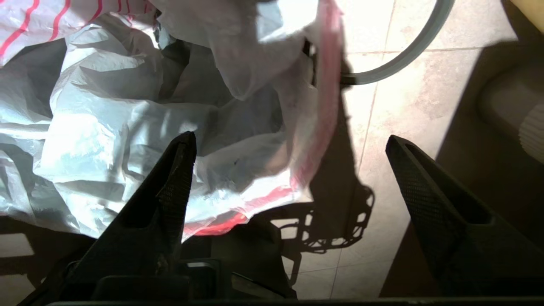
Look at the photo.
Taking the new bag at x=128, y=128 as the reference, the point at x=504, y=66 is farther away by 28.7 cm.
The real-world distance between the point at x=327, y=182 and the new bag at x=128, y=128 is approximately 45.3 cm.
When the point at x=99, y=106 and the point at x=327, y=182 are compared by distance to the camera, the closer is the point at x=99, y=106.
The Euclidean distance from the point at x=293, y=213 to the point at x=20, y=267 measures 54.7 cm.
